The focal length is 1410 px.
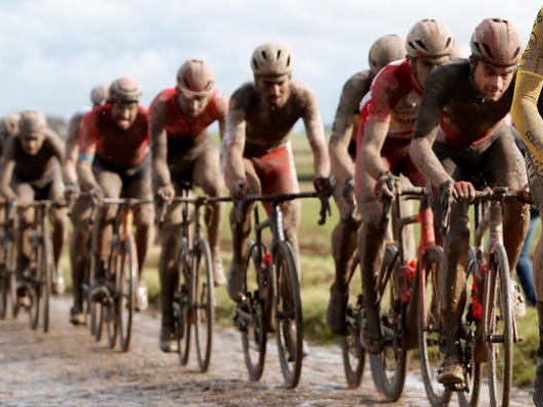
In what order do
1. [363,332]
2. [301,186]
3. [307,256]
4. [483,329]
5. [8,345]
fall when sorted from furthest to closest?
[301,186]
[307,256]
[8,345]
[363,332]
[483,329]

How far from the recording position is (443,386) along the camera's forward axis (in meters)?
9.14

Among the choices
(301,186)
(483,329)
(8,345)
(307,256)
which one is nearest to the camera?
(483,329)

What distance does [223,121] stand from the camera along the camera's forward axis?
12763 mm

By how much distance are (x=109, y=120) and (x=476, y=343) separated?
22.4ft

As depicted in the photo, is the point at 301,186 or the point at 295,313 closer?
the point at 295,313

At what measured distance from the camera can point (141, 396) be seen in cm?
1049

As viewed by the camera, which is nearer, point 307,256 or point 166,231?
point 166,231

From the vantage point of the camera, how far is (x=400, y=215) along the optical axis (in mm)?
9609

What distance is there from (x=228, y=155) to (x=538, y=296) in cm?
419

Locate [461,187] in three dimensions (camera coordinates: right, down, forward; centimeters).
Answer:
(110, -10, 812)

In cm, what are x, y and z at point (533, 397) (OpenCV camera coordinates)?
(142, 105, 758)

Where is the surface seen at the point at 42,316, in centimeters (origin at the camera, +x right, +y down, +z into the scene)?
(-283, 140, 1760)

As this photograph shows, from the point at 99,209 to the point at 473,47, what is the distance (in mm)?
6724

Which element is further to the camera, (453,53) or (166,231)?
(166,231)

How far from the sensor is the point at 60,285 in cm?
1632

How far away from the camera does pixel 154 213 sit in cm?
1344

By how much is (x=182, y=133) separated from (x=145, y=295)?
164 cm

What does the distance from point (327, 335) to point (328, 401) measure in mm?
4543

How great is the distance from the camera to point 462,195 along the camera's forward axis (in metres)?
8.11

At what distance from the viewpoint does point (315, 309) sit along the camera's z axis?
1606cm

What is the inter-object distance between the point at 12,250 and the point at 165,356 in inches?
209

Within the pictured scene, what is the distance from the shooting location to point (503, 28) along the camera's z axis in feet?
26.6
